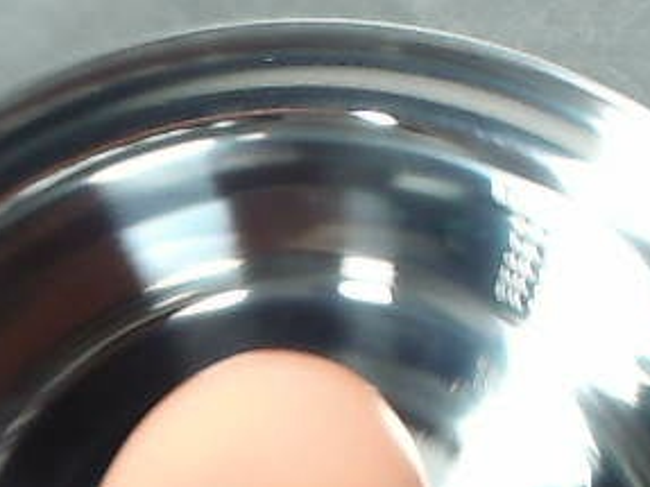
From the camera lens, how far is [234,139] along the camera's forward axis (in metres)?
0.206

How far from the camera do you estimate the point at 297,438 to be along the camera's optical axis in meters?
0.113

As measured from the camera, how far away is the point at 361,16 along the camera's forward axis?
393 millimetres

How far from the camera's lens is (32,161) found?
0.675 ft

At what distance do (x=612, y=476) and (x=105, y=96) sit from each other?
136 millimetres

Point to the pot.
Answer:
[646,383]

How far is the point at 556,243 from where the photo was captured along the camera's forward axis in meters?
0.203

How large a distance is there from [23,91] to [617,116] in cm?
11.6

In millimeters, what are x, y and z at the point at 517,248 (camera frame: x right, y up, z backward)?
(38, -1, -209)

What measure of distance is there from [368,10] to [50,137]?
21.1 centimetres

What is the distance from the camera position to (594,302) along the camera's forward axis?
0.207 meters

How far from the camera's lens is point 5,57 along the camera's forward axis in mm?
387

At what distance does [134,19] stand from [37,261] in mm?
199

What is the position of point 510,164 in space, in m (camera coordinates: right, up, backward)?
(0.035, 0.015, -0.200)

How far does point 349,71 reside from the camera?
8.05 inches
